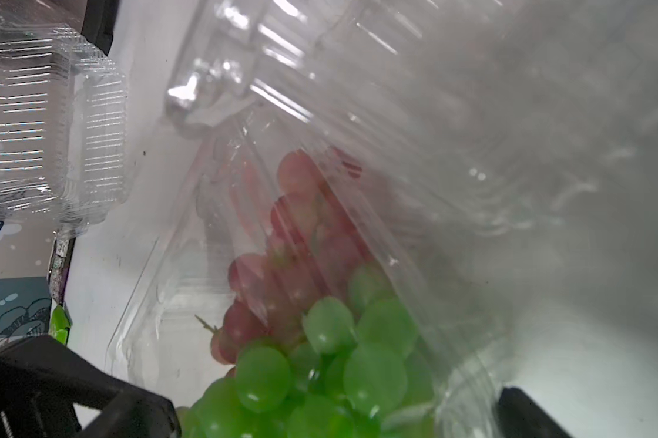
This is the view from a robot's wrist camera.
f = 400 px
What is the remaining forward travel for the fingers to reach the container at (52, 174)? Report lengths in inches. About 9.3in, forward only.
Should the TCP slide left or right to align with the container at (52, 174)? Should be left.
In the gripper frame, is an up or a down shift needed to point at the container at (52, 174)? Shift down.
